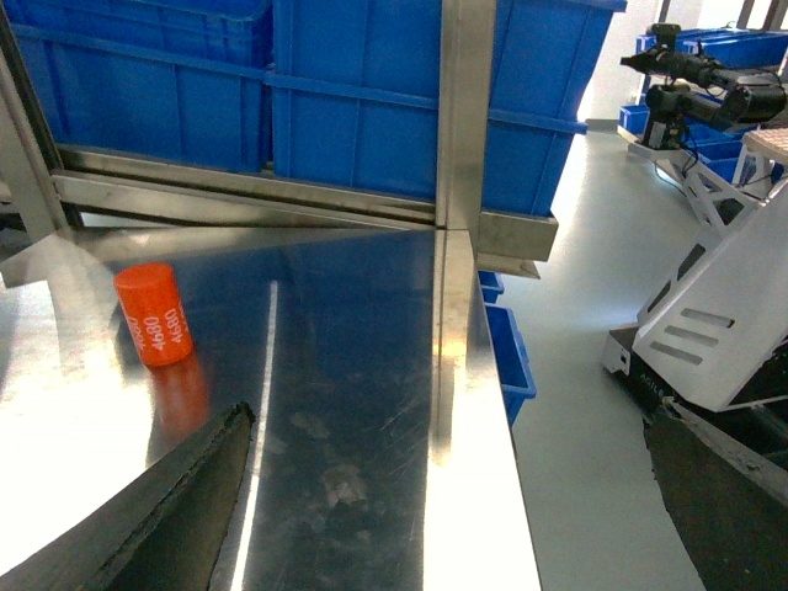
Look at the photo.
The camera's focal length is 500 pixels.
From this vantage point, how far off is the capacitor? Around 42.2 centimetres.
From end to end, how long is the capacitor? I'd guess 9.4 centimetres.
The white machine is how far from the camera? Approximately 123.4 centimetres.
